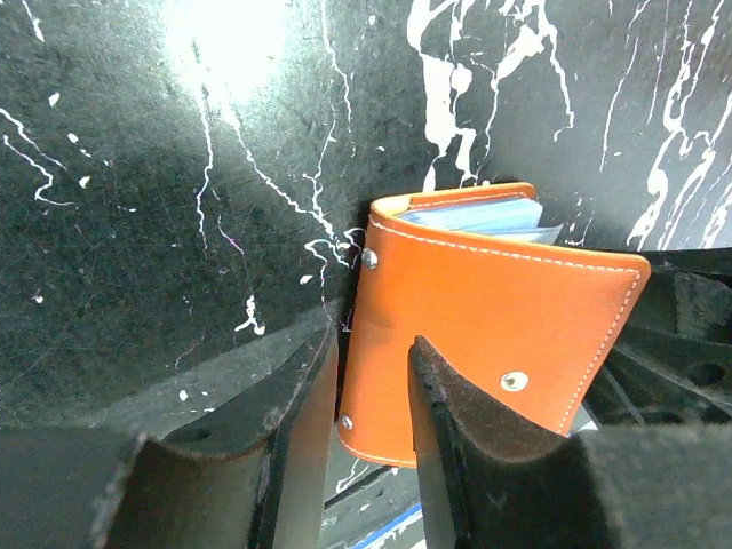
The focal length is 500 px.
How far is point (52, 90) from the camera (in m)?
0.089
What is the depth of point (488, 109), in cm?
15.5
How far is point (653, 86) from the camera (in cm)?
20.0
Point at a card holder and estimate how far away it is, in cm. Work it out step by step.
Pixel: (518, 305)
Endpoints: (355, 307), (608, 348)
Apparent span = √((608 − 355)² + (348 − 307)²) = 256 px
Actual span ≈ 8.1 cm
Depth = focal length × actual span ÷ apparent span = 500 × 8.1 ÷ 256 = 15.8 cm
